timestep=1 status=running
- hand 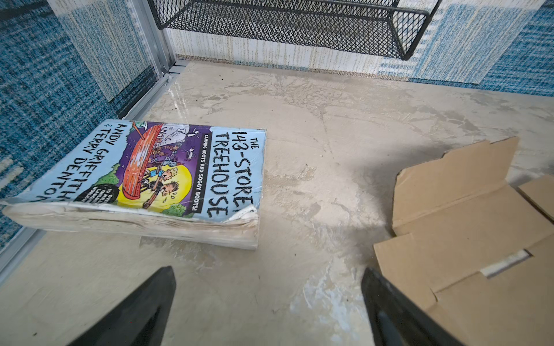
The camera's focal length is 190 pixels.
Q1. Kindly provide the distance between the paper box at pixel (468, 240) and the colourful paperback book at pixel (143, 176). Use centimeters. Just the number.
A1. 30.6

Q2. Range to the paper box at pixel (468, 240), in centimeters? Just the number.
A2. 18.0

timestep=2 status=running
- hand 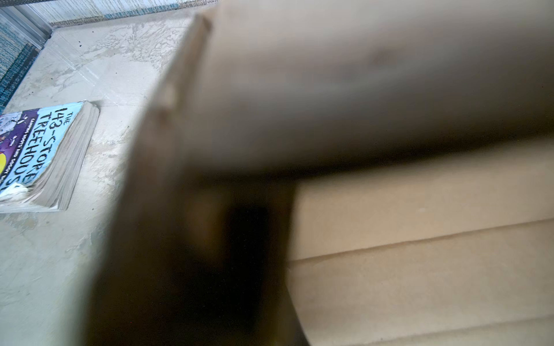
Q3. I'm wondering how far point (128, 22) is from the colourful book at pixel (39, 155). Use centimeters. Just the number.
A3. 25.7

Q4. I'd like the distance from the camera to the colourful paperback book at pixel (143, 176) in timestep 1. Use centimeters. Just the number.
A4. 17.9

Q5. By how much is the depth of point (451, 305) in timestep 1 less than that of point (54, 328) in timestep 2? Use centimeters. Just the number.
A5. 2.3

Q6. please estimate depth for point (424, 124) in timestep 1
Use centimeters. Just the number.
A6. 28.2

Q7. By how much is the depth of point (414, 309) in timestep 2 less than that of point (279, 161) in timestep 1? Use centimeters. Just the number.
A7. 9.2

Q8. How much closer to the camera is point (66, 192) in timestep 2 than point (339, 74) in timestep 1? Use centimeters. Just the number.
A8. 15.1

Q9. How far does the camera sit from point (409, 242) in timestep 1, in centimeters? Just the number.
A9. 17.6

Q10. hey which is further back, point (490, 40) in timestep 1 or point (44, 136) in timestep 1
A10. point (490, 40) in timestep 1

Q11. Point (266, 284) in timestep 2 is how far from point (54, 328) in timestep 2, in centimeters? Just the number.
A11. 19.3

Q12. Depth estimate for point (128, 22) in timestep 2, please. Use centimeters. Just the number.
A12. 33.9

